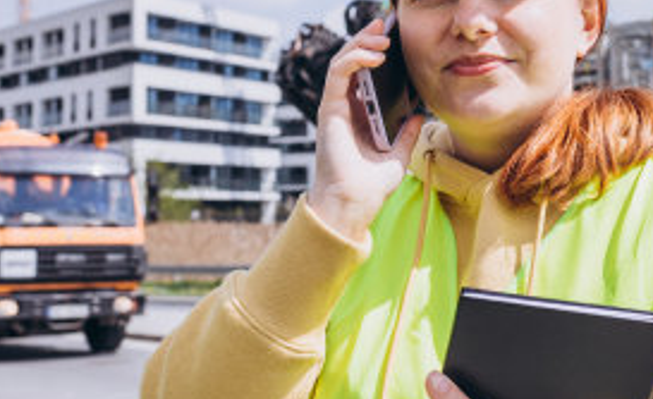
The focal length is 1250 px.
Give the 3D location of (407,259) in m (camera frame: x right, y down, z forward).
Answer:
(0.11, 0.08, 1.70)

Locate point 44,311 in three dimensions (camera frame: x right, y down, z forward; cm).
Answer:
(-356, 142, 1650)

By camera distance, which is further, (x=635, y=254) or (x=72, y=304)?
(x=72, y=304)

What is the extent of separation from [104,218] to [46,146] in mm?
1191

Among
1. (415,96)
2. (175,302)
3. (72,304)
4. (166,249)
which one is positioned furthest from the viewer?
(166,249)

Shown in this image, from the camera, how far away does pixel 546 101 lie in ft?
5.52

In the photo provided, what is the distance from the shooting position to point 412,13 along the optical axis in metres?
1.72

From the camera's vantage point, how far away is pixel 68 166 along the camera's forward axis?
1679cm

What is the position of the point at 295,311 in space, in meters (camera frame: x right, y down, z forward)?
(-0.04, 0.14, 1.58)

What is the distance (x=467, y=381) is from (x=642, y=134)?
1.36 ft

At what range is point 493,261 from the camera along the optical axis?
1.59 m

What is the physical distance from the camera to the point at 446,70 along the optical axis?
1697 millimetres

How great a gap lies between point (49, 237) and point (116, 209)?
3.32ft

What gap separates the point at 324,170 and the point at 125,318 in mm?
15905

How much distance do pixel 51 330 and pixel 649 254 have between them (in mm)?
16410

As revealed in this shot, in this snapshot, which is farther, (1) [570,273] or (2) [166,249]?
(2) [166,249]

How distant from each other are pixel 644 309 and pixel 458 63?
444mm

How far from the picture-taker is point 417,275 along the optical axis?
166cm

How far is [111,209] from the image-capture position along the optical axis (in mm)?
16974

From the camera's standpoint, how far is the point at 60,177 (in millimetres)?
16757

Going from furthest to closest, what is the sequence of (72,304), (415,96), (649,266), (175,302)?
(175,302) → (72,304) → (415,96) → (649,266)

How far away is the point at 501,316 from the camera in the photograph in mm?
1353
